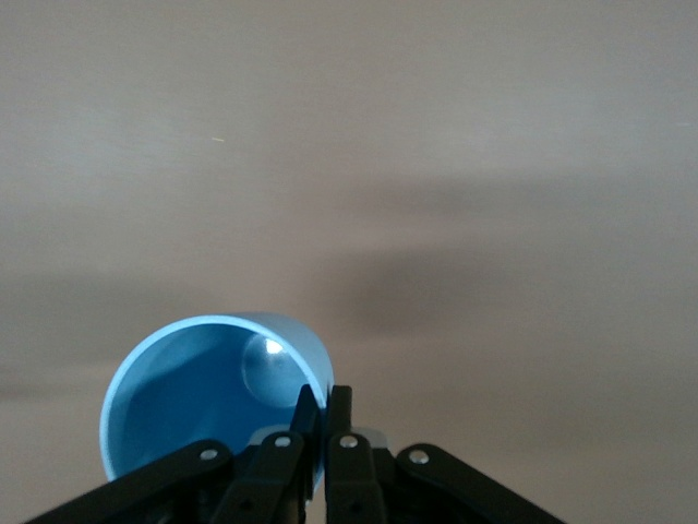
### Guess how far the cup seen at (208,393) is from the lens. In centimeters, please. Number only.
20

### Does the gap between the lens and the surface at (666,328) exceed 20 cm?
yes

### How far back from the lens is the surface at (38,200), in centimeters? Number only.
34

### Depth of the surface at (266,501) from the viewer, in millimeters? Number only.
90

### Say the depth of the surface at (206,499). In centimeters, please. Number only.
11

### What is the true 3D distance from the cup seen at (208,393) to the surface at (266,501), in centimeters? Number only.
12

